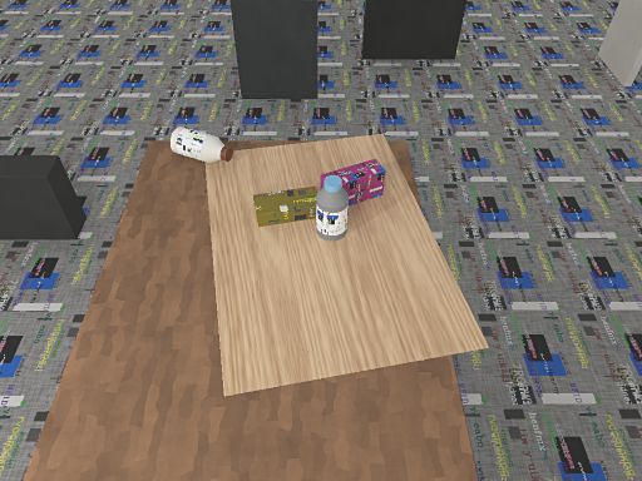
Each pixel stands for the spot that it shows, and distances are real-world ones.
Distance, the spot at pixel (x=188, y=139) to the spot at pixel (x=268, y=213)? approximately 27.0 cm
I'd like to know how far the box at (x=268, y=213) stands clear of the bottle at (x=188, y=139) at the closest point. approximately 13.5 cm
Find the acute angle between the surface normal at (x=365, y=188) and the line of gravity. approximately 90 degrees
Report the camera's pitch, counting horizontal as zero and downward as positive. approximately 47 degrees
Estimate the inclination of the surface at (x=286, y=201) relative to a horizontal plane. approximately 0 degrees
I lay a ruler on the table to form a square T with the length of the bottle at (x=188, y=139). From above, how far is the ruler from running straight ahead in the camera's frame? approximately 24 degrees
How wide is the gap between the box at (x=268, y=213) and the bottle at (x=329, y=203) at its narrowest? approximately 1.0 cm
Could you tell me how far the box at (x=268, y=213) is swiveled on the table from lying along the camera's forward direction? approximately 77 degrees
